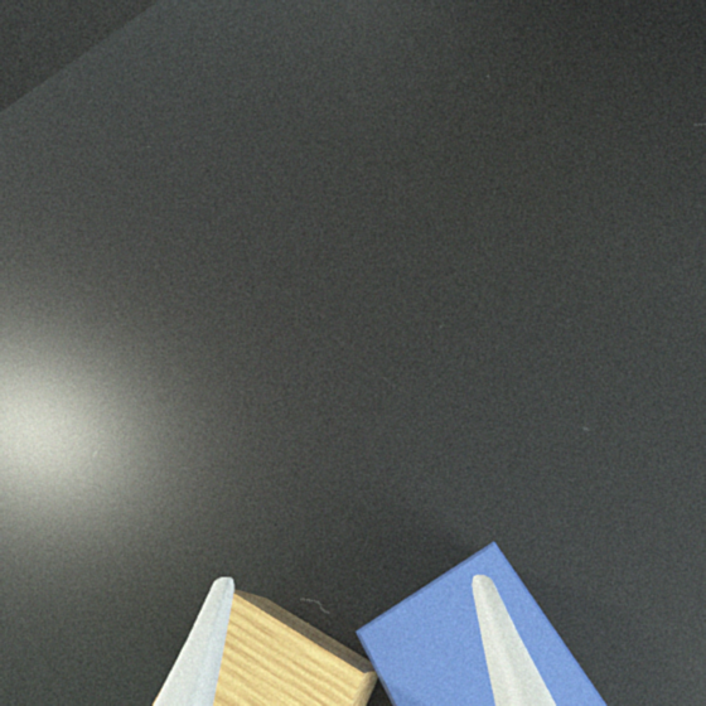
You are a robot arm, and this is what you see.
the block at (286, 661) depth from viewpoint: 184 mm
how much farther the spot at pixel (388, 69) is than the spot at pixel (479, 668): 224 mm
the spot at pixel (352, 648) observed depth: 233 mm
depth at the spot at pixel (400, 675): 191 mm
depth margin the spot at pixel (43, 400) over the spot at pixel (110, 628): 65 mm
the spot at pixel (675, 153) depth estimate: 334 mm
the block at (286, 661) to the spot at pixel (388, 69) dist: 393 mm
